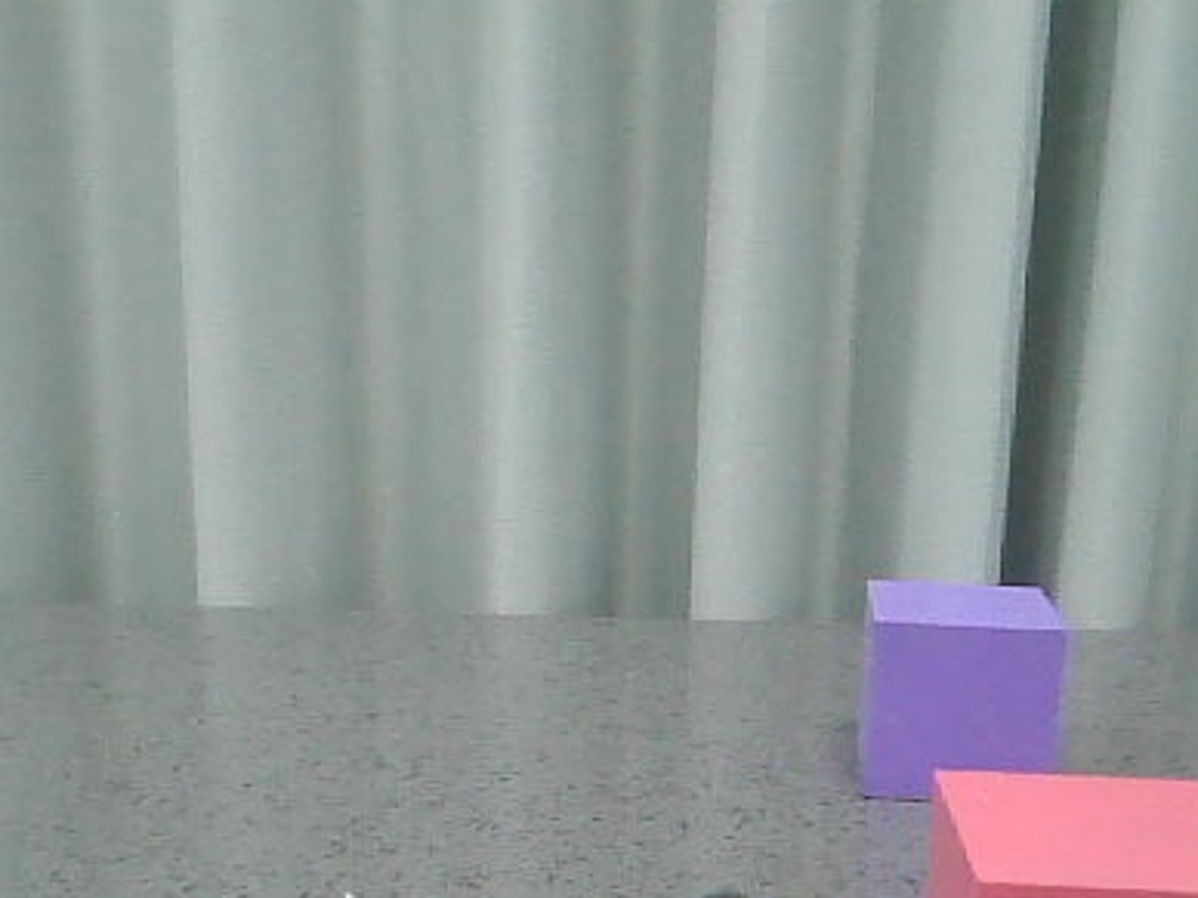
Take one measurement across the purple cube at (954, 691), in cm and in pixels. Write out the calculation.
Actual size ≈ 6.1 cm
Edge pixels: (867, 687), (1061, 697)
Size in the image = √((1061 - 867)² + (697 - 687)²) = 194 px
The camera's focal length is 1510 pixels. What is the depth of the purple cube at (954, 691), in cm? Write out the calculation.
Distance = focal length · actual size / size in the image = 1510 · 6.1 / 194 = 47.5 cm
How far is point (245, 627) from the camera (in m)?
0.678
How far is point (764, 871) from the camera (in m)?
0.434
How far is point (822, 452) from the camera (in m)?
0.716
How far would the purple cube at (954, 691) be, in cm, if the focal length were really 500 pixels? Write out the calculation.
Distance = focal length · actual size / size in the image = 500 · 6.1 / 194 = 15.7 cm
